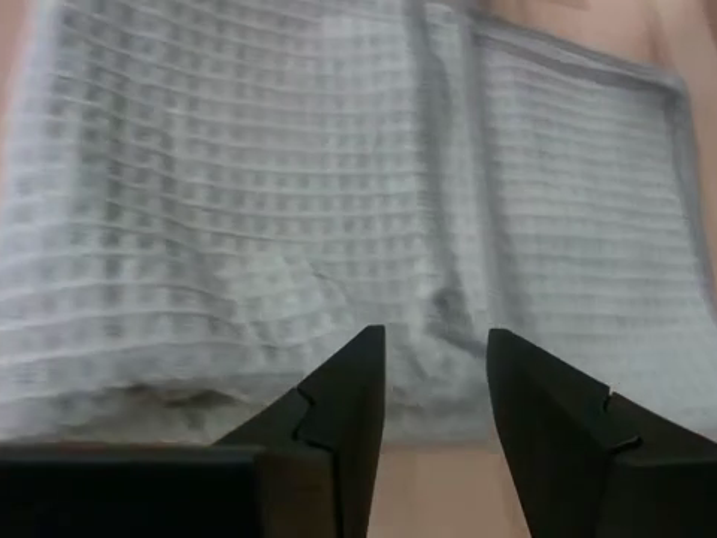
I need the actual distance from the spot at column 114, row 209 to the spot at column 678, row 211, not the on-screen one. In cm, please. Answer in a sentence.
The spot at column 678, row 211 lies at a distance from the spot at column 114, row 209 of about 21.9 centimetres.
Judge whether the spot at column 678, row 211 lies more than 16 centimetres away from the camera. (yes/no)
Yes.
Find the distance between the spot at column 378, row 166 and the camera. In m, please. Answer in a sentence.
From the viewpoint of this photo, the spot at column 378, row 166 is 0.165 metres away.
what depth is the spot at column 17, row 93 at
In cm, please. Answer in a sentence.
The distance from the camera to the spot at column 17, row 93 is 14.6 centimetres.
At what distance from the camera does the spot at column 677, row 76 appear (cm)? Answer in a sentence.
The spot at column 677, row 76 is at a depth of 23.6 centimetres.
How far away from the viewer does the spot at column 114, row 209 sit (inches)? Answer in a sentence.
The spot at column 114, row 209 is at a depth of 5.4 inches.
